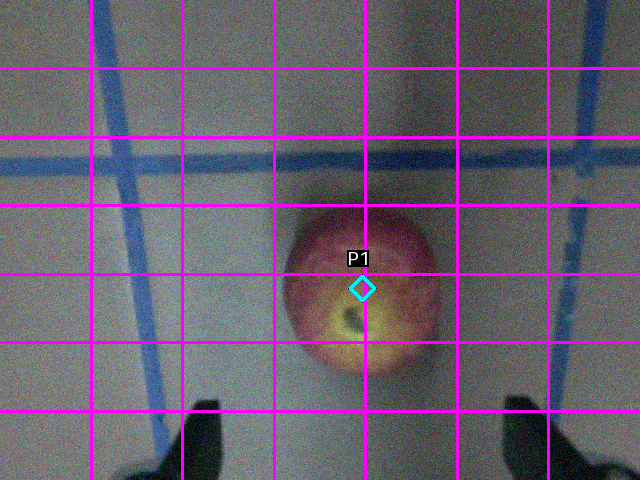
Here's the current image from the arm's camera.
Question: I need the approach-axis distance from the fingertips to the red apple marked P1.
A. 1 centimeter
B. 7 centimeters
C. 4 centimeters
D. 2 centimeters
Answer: C. 4 centimeters

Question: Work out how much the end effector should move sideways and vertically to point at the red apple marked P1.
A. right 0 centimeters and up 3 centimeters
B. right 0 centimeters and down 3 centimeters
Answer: A. right 0 centimeters and up 3 centimeters

